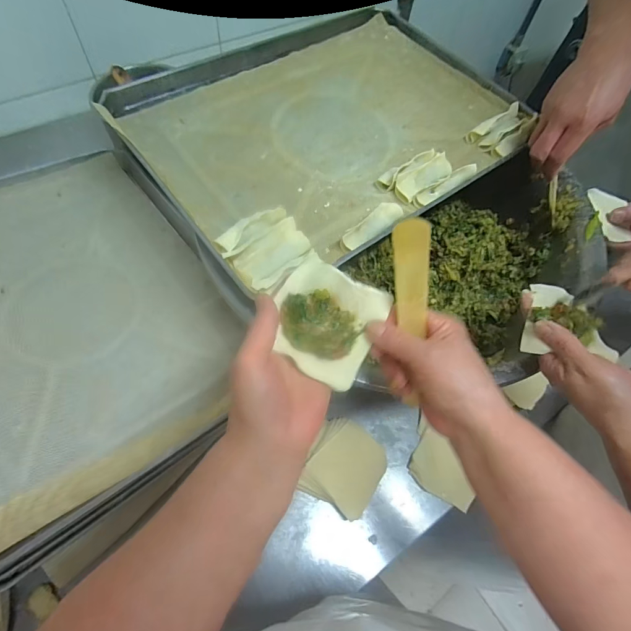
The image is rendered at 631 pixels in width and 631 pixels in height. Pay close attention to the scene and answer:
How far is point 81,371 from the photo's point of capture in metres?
0.48

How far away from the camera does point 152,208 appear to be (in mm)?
646

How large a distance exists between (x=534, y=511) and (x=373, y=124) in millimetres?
571

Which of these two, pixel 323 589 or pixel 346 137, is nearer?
pixel 323 589

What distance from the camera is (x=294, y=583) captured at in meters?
0.43

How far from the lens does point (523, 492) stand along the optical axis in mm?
254

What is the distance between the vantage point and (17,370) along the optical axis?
0.46 metres

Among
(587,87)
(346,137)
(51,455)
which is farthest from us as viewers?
(346,137)

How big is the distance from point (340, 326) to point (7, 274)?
54.7 centimetres

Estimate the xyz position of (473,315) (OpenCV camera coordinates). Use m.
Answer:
(0.225, 0.001, 0.539)

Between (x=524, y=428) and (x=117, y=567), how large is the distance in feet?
0.97

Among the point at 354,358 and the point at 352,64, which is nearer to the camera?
the point at 354,358

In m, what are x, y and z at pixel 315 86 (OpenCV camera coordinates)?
(-0.002, -0.385, 0.638)

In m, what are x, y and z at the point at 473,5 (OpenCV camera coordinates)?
(0.615, -1.208, 1.514)

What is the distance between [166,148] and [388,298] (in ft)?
1.32

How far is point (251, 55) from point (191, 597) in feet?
2.41

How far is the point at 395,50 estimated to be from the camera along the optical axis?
69.8cm

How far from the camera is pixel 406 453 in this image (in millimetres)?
521

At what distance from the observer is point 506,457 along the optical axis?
259 mm

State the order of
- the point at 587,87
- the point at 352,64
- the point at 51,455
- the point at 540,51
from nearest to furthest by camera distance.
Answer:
the point at 51,455
the point at 587,87
the point at 352,64
the point at 540,51

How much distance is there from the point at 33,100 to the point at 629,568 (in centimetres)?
118.7

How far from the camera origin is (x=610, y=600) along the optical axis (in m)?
0.23
